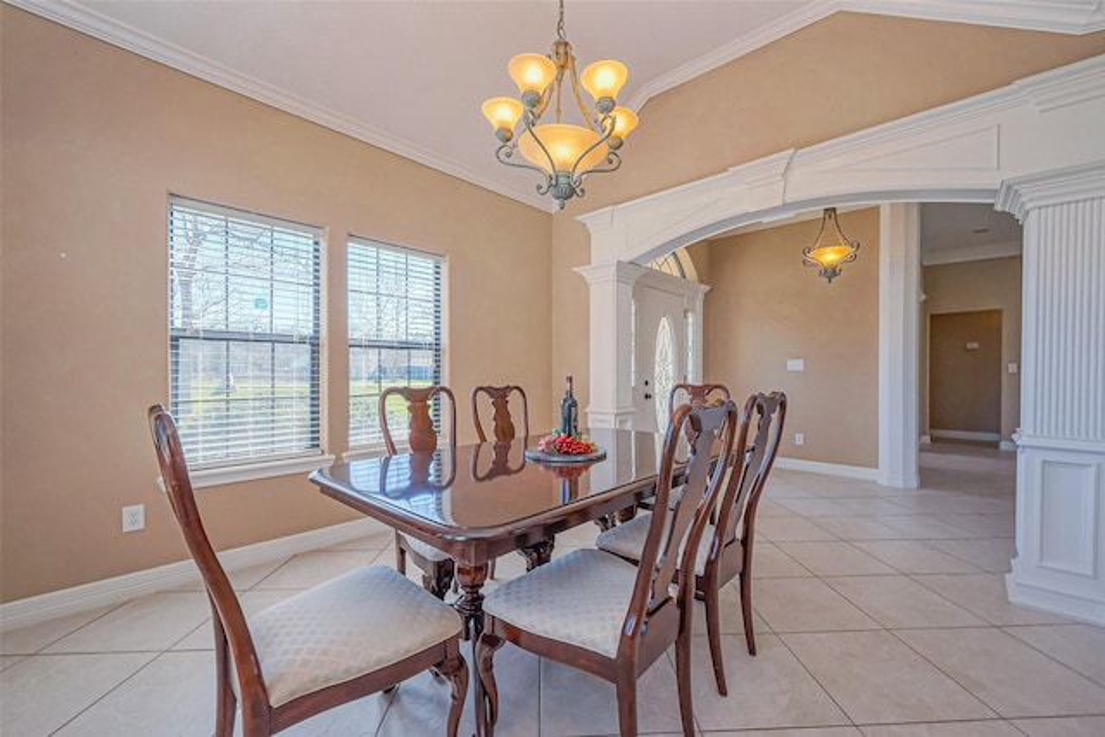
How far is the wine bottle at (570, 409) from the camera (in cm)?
233.8
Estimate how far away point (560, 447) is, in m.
2.01
